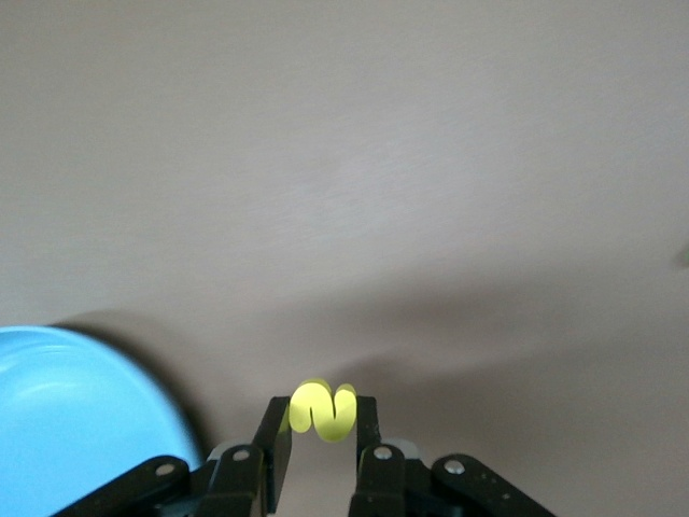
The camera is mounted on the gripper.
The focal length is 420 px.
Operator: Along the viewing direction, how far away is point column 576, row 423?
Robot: I'd say 8.6 inches.
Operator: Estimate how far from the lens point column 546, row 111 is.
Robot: 8.3 inches, roughly.
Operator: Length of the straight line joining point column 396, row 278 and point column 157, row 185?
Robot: My estimate is 5.8 inches.
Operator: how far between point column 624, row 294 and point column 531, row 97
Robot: 4.4 inches
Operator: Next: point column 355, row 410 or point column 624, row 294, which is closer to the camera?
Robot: Pretty sure it's point column 355, row 410.
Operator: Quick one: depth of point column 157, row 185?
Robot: Estimated at 9.5 inches.
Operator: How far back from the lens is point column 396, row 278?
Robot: The camera is 8.9 inches from point column 396, row 278.
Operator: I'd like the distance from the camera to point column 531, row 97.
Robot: I'd estimate 8.4 inches.
